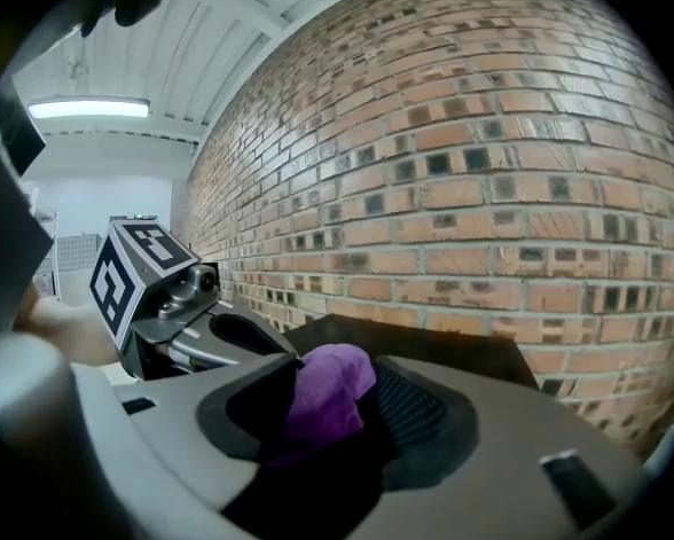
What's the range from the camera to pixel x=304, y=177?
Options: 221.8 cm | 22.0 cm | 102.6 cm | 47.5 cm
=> 47.5 cm
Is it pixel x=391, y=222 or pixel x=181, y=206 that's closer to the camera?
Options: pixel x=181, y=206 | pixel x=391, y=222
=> pixel x=391, y=222
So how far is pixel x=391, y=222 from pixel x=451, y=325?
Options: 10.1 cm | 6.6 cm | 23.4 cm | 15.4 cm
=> 23.4 cm
